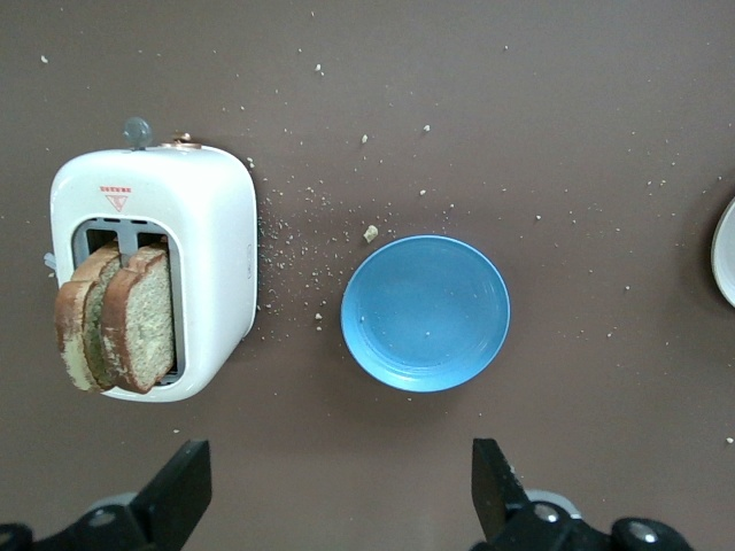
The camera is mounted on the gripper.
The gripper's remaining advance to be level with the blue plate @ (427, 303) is 37 centimeters.
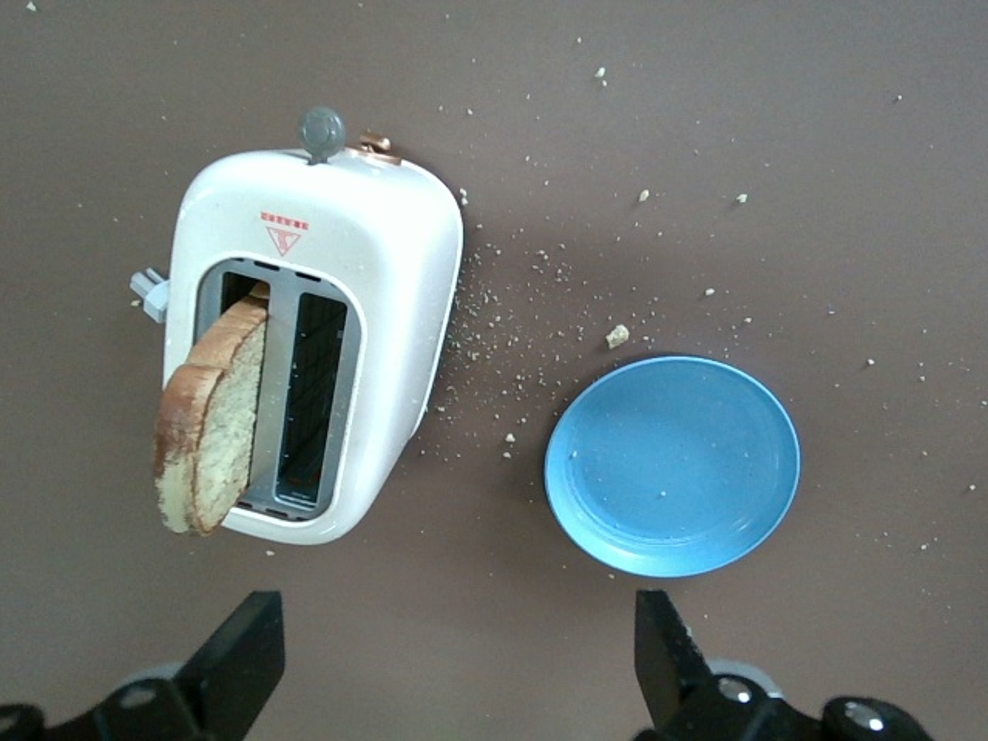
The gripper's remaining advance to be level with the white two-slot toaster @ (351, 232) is 13 centimeters.
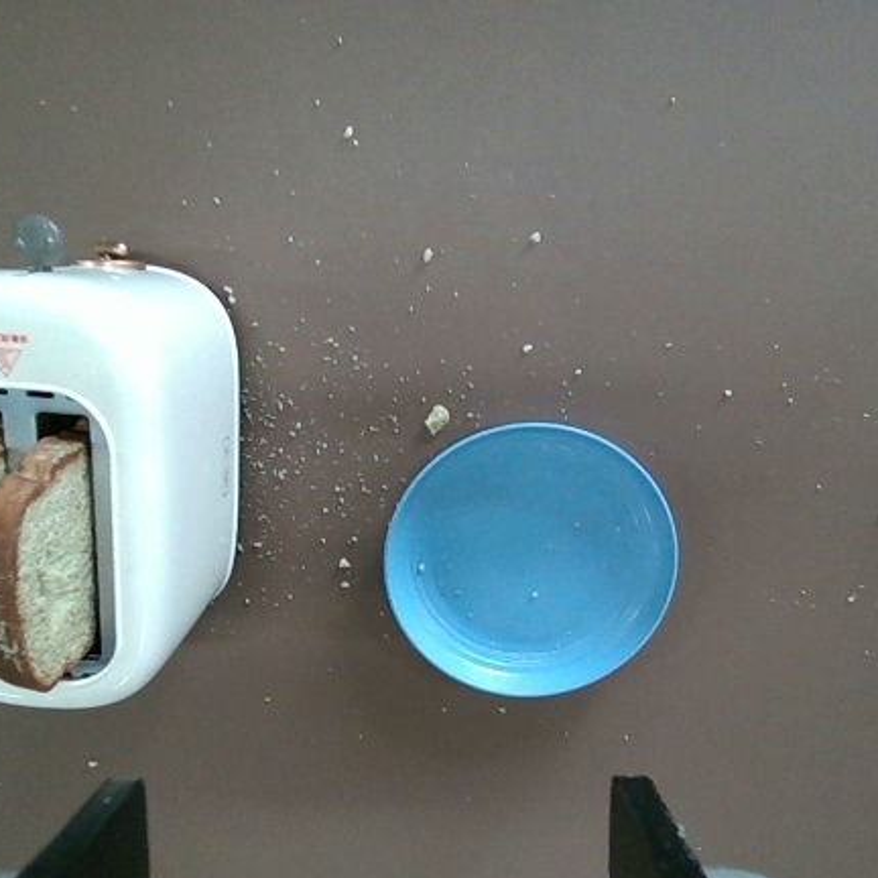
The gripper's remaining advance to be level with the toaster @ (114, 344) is 20 centimeters.
